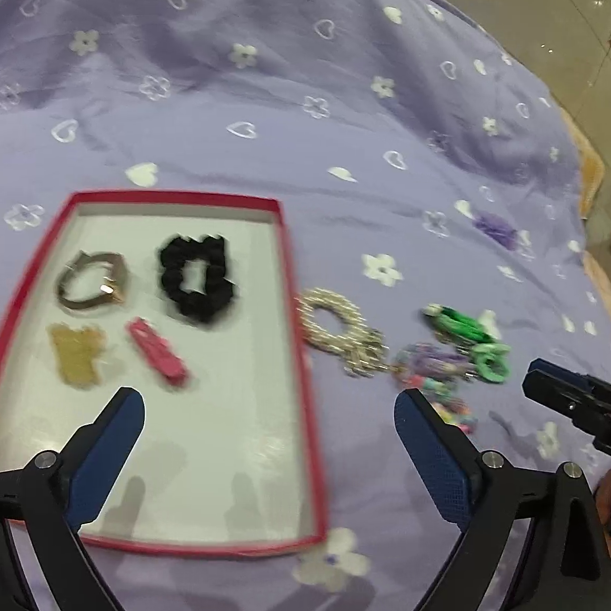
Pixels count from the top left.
Quick check: width of the black scrunchie in cm? Tell me briefly. The true width of the black scrunchie is 5.0 cm.
Which is at less depth: the red-rimmed tray or the pink clip? Use a full sentence. When the red-rimmed tray and the pink clip are compared by distance to the camera, the closer is the red-rimmed tray.
Measure the red-rimmed tray @ (221, 474) to the pink clip @ (157, 351), straight line. Use cm. Use a full sentence. The distance separating the red-rimmed tray @ (221, 474) and the pink clip @ (157, 351) is roughly 9.0 cm.
